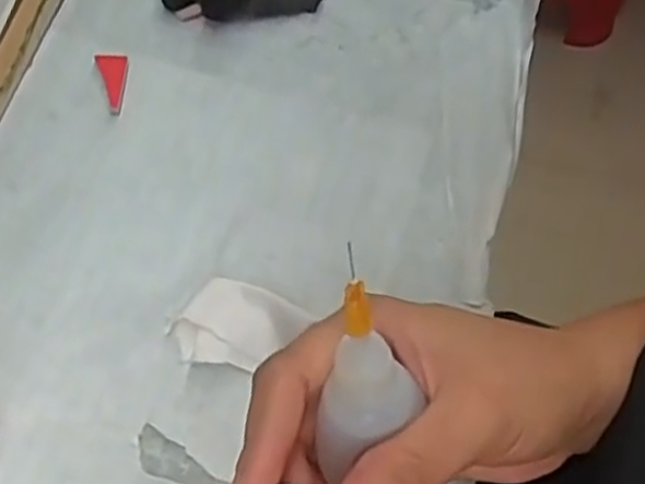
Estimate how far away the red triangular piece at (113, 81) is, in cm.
38.6
